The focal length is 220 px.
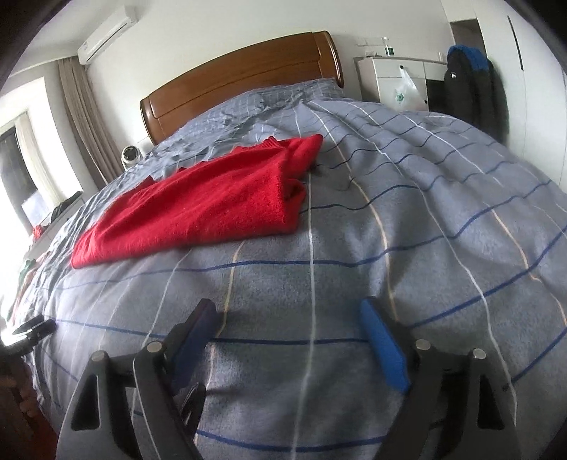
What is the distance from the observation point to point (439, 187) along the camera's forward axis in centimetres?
13.4

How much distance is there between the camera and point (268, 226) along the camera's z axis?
14.2 centimetres

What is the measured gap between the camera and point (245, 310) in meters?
0.105

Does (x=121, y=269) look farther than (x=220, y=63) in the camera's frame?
No

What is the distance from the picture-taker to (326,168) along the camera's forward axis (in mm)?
219

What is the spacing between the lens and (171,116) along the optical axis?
146.3cm

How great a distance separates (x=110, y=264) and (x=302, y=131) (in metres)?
0.359

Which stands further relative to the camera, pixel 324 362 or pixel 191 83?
pixel 191 83

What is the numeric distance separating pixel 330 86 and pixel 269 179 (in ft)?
4.305

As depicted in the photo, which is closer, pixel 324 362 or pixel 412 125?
pixel 324 362

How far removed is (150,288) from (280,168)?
13.9 cm

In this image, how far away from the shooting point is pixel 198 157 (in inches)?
16.22

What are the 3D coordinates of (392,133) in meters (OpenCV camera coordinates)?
(0.145, -0.149, 0.245)

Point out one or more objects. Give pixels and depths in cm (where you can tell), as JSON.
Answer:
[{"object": "white cabinet", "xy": [393, 83], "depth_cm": 100.8}, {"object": "dark jacket", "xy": [471, 92]}, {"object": "bedspread", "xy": [407, 219], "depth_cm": 12.3}, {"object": "sweater", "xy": [212, 205], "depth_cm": 15.9}]

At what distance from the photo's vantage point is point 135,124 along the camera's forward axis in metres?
1.572

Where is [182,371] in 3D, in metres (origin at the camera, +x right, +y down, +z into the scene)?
(-0.038, 0.047, 0.062)

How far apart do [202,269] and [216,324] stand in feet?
0.158

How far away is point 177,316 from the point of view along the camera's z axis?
0.363 ft
